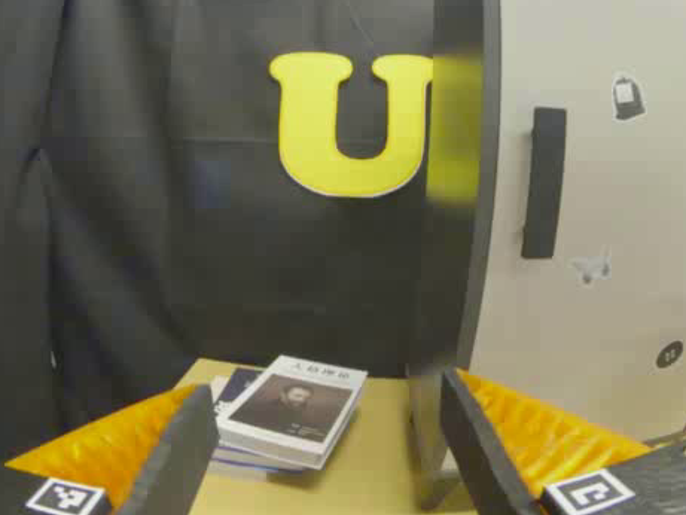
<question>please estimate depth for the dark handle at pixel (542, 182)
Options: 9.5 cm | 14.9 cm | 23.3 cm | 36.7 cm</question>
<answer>36.7 cm</answer>
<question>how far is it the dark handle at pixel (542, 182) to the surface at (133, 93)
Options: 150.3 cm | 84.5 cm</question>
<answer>84.5 cm</answer>
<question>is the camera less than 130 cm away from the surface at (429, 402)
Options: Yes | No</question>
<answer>Yes</answer>
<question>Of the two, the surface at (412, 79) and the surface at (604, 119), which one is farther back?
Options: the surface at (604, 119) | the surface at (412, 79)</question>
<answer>the surface at (412, 79)</answer>
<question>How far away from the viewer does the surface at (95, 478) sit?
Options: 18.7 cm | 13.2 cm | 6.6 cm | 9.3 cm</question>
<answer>9.3 cm</answer>
